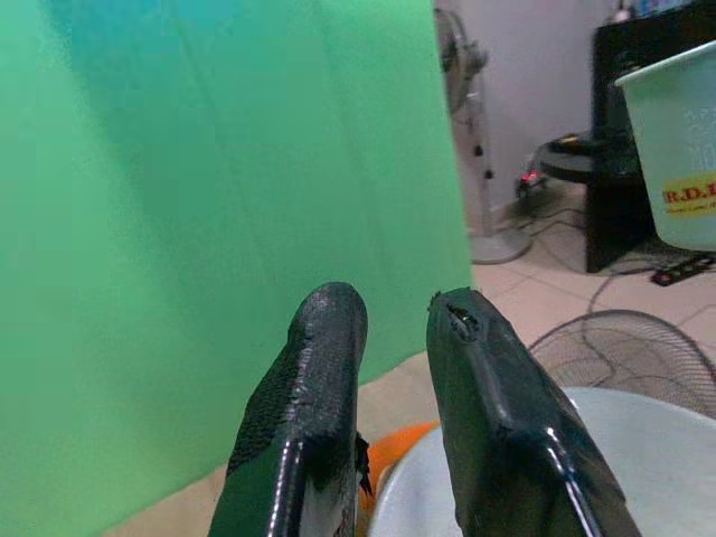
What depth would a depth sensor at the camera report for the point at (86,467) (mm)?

288 millimeters

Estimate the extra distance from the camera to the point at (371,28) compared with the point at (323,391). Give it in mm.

238 millimeters

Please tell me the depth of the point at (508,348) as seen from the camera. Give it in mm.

70 millimeters

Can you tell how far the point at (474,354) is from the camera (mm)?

70 millimeters

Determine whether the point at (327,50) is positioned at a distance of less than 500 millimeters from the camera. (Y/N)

Y

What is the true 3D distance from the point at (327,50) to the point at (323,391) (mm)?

279 millimeters

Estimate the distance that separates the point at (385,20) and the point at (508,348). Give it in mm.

296 millimeters

